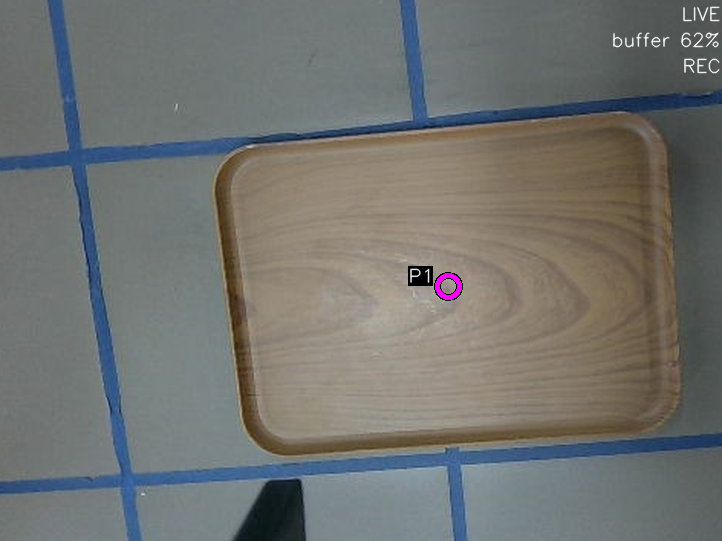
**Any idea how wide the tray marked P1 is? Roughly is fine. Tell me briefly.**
About 31 centimetres.

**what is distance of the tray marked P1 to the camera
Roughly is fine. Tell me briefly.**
Close to 50 centimetres.

